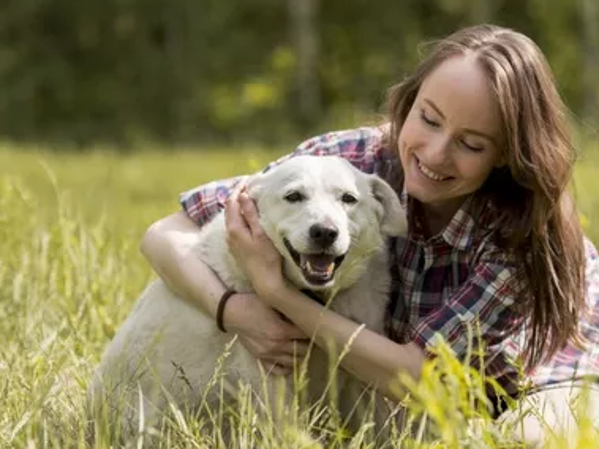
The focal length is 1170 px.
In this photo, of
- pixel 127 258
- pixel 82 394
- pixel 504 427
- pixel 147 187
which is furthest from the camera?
pixel 147 187

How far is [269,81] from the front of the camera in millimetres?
22129

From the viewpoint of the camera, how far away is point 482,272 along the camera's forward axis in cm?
324

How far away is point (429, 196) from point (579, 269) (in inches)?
18.6

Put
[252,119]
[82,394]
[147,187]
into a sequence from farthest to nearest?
[252,119], [147,187], [82,394]

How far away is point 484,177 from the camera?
3.31 meters

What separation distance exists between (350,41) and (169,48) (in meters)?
3.67

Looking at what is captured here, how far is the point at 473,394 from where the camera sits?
2.28 meters

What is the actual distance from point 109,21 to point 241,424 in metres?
23.2

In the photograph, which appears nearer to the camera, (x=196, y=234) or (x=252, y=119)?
(x=196, y=234)

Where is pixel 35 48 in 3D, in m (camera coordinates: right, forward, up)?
(-5.68, 25.32, 3.79)

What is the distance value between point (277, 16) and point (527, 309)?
69.1 ft

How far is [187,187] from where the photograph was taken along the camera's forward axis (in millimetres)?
9216

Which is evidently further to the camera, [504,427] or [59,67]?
[59,67]

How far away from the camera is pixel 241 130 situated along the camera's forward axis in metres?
22.1

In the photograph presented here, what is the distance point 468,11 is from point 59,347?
2142 cm

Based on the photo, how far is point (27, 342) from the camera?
3.70m

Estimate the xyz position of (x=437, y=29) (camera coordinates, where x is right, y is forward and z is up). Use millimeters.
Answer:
(2831, 24124, 4018)

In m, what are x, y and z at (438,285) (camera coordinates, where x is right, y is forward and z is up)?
(0.42, 3.49, -0.18)

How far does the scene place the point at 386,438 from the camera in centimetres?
323

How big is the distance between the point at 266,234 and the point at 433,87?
2.04 feet

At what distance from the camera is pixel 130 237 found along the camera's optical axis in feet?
14.3

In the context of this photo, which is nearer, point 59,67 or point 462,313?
point 462,313
